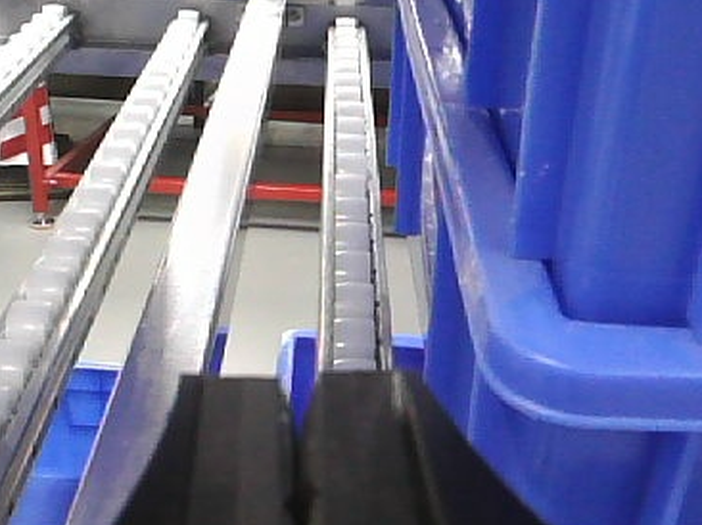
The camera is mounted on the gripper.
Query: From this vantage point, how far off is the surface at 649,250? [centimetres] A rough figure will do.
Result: 21 centimetres
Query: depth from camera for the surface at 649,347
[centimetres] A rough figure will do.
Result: 21 centimetres
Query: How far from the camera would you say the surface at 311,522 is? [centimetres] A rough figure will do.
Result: 9 centimetres
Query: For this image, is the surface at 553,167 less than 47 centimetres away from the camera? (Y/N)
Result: Y
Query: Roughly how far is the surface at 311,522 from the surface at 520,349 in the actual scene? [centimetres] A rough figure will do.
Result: 12 centimetres
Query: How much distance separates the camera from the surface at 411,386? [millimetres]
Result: 106 millimetres
